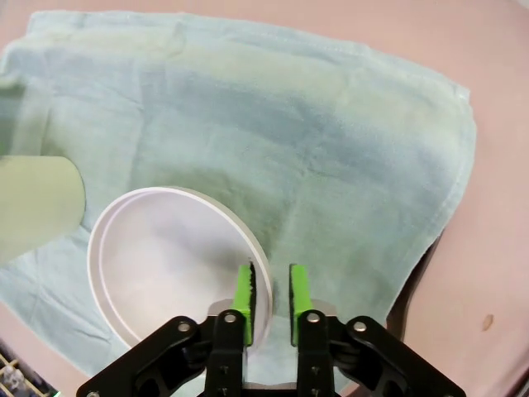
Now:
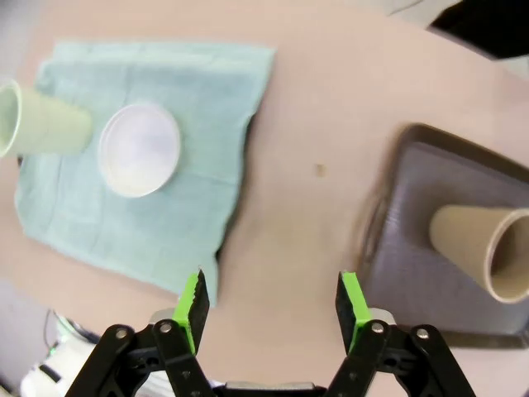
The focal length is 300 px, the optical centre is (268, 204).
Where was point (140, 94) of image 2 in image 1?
[173, 134]
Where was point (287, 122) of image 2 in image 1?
[468, 246]
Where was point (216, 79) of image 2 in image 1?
[365, 145]
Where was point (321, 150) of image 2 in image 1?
[500, 295]
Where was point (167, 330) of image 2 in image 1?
on the gripper
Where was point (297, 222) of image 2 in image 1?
hidden
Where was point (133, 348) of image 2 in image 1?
on the gripper
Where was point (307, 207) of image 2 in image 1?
[450, 370]
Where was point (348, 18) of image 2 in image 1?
out of view
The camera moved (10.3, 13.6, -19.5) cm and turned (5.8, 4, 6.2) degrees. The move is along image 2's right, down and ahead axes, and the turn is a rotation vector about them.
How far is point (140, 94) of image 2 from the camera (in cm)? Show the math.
In image 1: (173, 134)
Lens distortion: too large to triangulate
Depth by eye ≈ 38.0 cm
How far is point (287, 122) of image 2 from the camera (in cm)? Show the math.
In image 1: (468, 246)
Lens distortion: too large to triangulate
Depth by eye ≈ 37.2 cm
